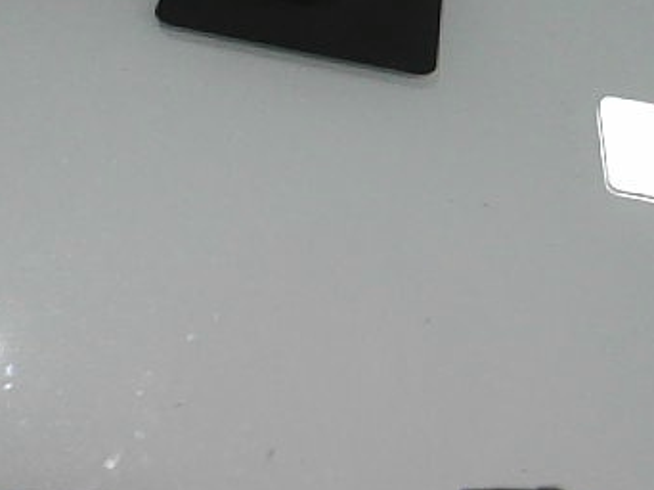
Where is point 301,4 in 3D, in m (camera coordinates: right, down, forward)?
(-0.016, -0.141, 0.569)

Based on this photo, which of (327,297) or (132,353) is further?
(327,297)

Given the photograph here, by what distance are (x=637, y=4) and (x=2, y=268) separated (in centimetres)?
43.6

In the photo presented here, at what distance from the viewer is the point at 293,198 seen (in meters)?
0.476

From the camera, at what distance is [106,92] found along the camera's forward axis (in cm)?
50.0

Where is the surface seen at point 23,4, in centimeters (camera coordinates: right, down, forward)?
(-17.1, -13.5, 53.2)

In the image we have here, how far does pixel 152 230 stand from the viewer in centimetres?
44.7

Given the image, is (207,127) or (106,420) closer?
(106,420)

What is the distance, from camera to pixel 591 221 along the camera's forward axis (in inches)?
19.80

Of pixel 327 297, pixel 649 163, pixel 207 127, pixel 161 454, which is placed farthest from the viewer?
pixel 649 163

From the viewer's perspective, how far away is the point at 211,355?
41.0 cm

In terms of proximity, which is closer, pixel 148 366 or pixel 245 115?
pixel 148 366

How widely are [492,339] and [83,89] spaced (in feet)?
0.815

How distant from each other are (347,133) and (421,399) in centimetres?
16.4

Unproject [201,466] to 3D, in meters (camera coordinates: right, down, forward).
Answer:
(-0.051, 0.090, 0.377)

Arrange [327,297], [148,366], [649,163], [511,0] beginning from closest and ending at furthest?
[148,366] < [327,297] < [649,163] < [511,0]

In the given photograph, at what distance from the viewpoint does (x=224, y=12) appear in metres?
0.554

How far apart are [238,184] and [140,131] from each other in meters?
0.060

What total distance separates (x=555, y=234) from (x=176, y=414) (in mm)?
221

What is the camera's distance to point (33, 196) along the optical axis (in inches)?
17.64

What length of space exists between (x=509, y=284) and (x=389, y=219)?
0.067 m

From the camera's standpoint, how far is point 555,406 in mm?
426

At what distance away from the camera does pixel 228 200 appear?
0.468 meters
